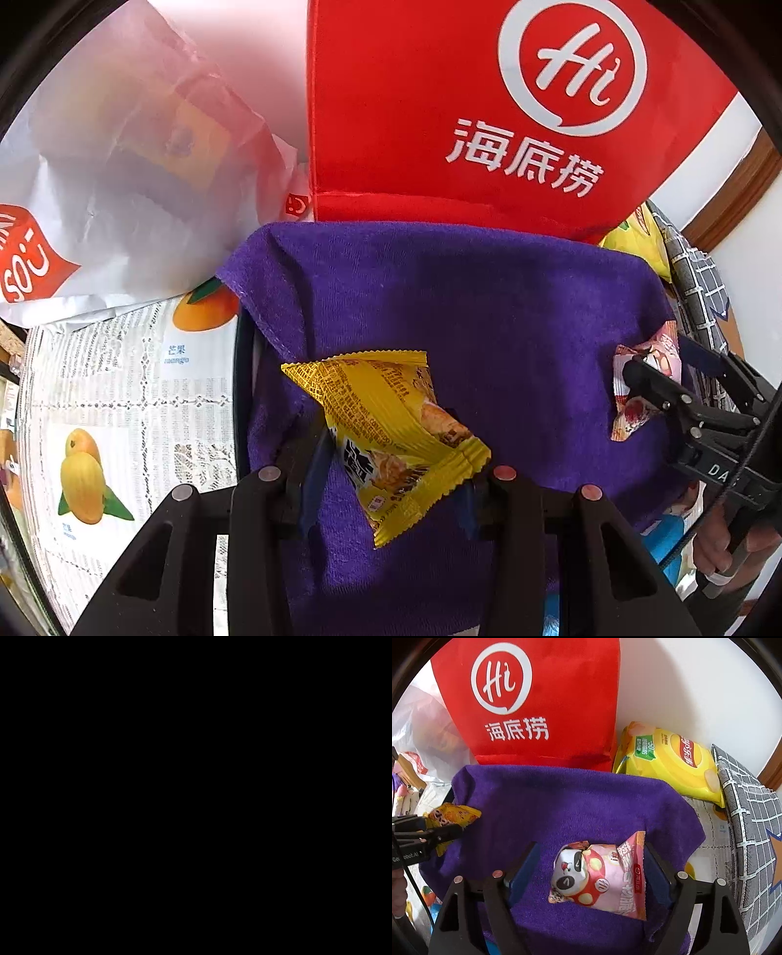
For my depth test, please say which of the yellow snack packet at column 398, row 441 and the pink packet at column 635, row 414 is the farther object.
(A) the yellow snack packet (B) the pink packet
(B)
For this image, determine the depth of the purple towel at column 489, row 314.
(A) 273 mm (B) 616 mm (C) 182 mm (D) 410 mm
(C)
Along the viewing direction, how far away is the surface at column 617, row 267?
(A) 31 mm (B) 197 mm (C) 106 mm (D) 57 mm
(B)
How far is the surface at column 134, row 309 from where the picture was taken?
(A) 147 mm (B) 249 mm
(A)
